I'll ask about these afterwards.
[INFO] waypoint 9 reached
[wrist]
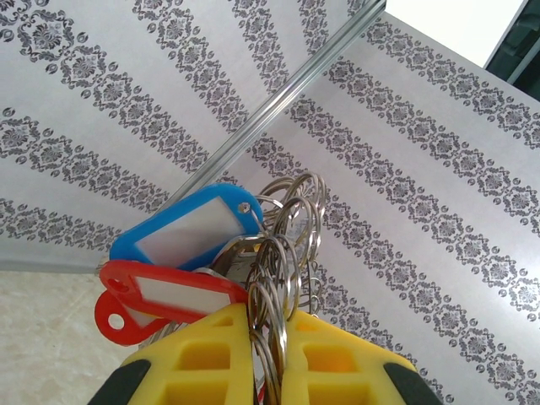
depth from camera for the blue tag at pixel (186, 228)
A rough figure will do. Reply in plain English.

It's 109 millimetres away.

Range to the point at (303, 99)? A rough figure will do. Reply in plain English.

Around 815 millimetres.

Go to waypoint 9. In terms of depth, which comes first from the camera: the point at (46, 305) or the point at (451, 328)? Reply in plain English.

The point at (46, 305) is closer to the camera.

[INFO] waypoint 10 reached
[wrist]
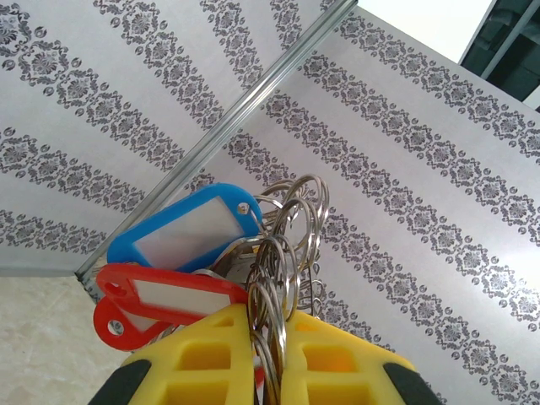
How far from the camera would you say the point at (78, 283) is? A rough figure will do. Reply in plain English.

The camera is 729 millimetres from the point at (78, 283).

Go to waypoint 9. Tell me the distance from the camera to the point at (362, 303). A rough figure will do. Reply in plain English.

About 684 millimetres from the camera.

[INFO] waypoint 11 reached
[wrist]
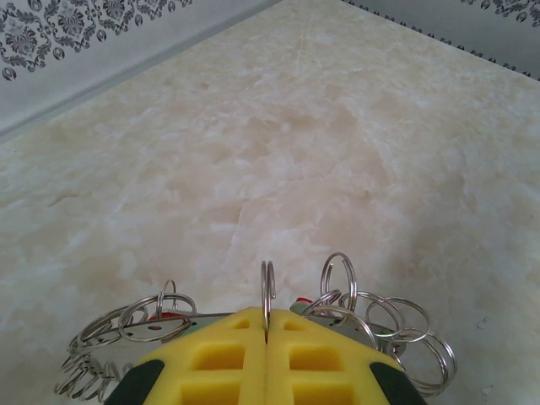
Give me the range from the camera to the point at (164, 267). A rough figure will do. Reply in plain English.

It's roughly 292 millimetres from the lens.

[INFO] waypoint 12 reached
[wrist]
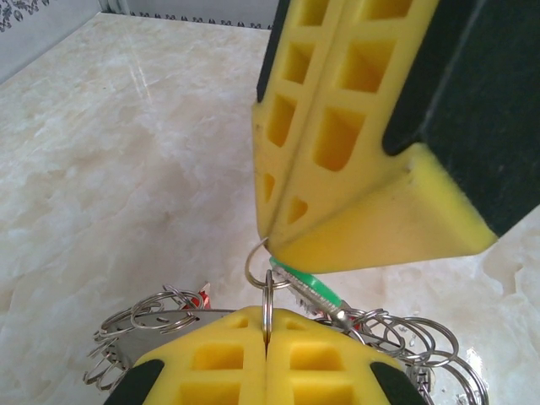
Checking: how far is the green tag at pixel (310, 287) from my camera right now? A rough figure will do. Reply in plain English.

Approximately 93 millimetres.

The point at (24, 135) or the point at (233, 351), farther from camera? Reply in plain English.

The point at (24, 135) lies farther out.

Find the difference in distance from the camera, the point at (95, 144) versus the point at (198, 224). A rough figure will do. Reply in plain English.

74 millimetres.

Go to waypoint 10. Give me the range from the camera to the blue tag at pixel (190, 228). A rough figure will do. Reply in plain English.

About 109 millimetres from the camera.

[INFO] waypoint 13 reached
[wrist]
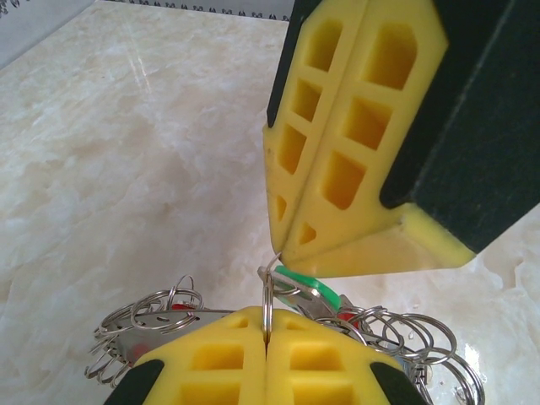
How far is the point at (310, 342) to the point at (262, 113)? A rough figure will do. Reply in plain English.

I get 341 millimetres.

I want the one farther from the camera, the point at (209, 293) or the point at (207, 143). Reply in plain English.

The point at (207, 143) is the more distant one.

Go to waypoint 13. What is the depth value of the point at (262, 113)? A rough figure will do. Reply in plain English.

That's 384 millimetres.

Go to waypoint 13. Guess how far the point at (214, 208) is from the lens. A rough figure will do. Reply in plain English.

Maybe 304 millimetres.

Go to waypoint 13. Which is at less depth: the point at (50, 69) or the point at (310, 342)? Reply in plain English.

The point at (310, 342) is nearer the lens.

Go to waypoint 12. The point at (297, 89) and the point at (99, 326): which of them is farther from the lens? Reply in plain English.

The point at (99, 326), I'd say.

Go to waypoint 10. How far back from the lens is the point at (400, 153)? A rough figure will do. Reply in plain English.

Roughly 719 millimetres.

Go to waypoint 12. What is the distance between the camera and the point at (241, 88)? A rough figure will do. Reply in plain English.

Roughly 433 millimetres from the viewpoint.

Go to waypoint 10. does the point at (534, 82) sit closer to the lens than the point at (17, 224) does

no

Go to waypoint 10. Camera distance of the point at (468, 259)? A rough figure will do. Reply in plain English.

Roughly 650 millimetres from the viewpoint.

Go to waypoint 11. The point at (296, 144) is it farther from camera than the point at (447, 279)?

yes

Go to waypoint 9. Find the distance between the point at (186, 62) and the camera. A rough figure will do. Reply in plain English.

Somewhere near 563 millimetres.

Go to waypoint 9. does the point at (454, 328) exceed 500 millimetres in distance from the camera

yes

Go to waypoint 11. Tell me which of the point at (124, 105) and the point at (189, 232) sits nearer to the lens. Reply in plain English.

The point at (189, 232), it seems.

